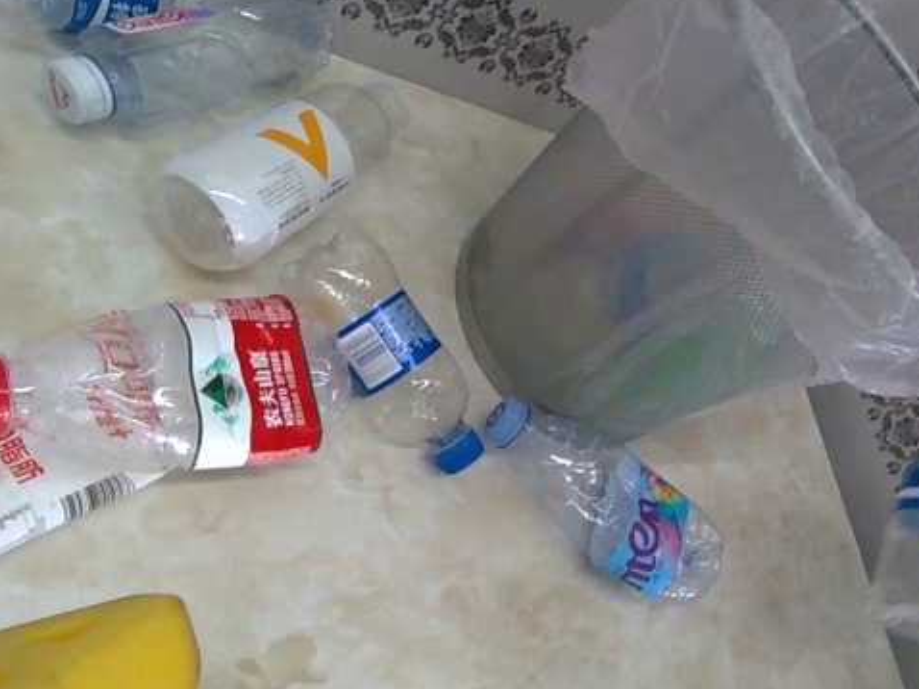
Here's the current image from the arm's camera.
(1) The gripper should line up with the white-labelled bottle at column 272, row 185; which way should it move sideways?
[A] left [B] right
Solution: A
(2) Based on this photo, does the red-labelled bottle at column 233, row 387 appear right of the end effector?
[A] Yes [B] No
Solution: B
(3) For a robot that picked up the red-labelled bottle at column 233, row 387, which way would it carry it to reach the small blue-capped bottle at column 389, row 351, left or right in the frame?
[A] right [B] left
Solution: A
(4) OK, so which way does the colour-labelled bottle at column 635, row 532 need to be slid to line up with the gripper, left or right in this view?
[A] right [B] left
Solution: B
